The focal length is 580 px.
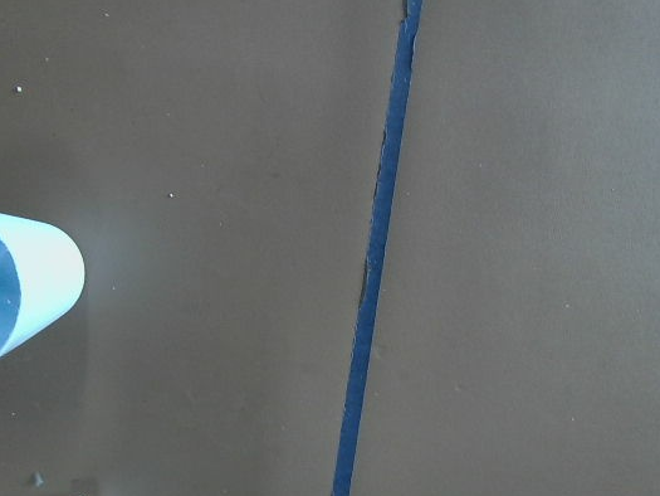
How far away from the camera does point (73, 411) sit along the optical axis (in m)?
0.34

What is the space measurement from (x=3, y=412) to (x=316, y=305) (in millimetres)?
194

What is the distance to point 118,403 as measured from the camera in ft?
1.10

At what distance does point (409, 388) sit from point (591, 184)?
150 millimetres

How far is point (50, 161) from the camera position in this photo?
32.8 cm

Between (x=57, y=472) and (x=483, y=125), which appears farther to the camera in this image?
(x=57, y=472)

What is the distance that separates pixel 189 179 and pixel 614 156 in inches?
9.21

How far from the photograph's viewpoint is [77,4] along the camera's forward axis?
321mm

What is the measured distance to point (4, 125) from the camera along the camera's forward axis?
327mm

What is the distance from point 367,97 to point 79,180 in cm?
16.9

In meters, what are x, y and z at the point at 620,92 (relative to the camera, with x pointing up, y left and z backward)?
(0.084, -0.157, -0.314)

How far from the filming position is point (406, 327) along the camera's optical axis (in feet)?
1.07

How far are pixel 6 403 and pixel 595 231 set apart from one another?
0.35m

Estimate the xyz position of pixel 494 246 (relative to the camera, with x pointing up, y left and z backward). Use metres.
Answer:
(0.001, -0.091, -0.322)

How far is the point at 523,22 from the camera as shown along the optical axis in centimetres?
31.4

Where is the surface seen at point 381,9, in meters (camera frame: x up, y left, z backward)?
(0.130, -0.028, -0.316)

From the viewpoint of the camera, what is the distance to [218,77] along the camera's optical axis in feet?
1.05

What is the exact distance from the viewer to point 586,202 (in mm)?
319

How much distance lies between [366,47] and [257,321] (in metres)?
0.16
